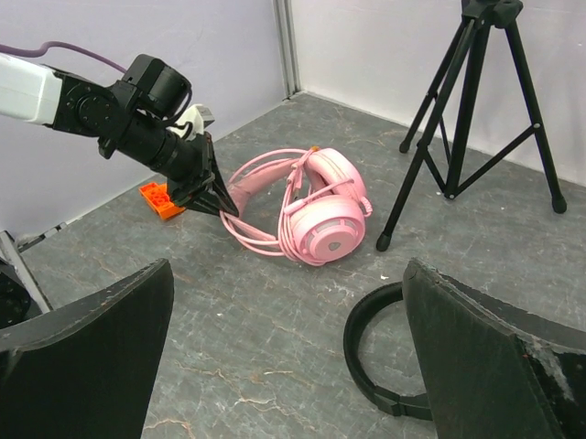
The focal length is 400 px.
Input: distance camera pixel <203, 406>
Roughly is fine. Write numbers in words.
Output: four hundred thirty-nine millimetres
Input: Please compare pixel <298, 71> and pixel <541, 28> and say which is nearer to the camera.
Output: pixel <541, 28>
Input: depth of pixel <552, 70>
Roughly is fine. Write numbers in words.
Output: five hundred ninety-eight millimetres
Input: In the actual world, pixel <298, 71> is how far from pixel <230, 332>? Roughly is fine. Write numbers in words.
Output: seven hundred twenty-nine millimetres
